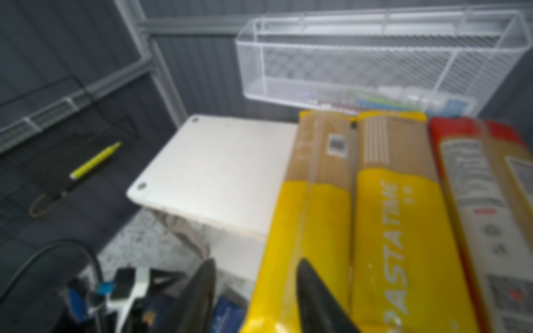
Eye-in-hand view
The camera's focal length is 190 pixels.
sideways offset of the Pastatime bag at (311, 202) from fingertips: right: 0.06 m
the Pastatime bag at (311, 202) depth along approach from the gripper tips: 0.10 m
